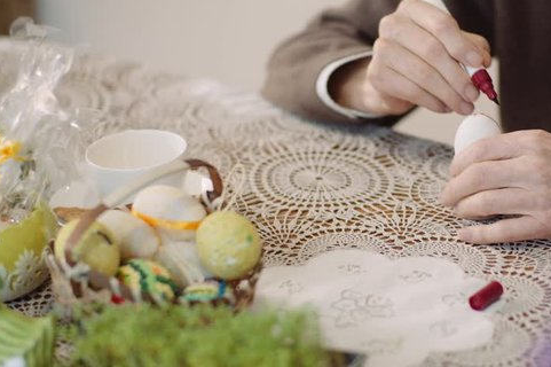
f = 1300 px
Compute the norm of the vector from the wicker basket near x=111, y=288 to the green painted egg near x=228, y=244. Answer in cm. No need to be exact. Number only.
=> 10
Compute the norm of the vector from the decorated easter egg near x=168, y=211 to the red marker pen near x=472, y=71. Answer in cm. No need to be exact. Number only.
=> 36
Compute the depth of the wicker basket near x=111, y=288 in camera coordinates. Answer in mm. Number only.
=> 1023
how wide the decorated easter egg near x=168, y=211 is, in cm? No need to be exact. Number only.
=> 4
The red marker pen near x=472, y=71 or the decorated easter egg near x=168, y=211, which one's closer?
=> decorated easter egg
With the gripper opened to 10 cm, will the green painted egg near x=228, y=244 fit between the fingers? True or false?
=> True.
